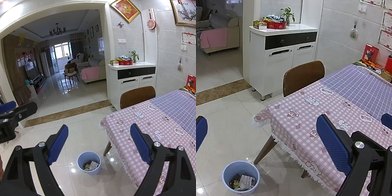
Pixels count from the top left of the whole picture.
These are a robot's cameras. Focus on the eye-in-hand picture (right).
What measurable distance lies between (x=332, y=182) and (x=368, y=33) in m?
1.532

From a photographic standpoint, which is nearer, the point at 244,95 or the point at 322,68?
the point at 322,68

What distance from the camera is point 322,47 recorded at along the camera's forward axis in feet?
6.115

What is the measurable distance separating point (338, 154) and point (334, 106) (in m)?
0.694

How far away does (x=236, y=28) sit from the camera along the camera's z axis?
2568mm

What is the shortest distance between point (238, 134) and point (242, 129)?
7.8 cm

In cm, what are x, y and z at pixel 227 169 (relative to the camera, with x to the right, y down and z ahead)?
(-41.7, 51.4, 79.4)

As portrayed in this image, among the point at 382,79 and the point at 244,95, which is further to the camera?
the point at 244,95

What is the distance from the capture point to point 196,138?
88 millimetres

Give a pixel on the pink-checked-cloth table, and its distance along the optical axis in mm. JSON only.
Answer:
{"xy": [308, 119], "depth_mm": 652}

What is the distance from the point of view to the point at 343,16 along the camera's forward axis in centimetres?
145.2

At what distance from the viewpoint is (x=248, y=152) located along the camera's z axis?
1.163m

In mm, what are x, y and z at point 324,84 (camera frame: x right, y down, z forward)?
(200, -82, 909)

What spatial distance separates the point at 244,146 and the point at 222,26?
108.80 inches

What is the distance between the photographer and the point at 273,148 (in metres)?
1.265

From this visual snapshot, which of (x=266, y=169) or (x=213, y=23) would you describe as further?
(x=213, y=23)

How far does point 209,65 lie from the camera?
7.331 feet

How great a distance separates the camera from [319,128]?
0.366 ft
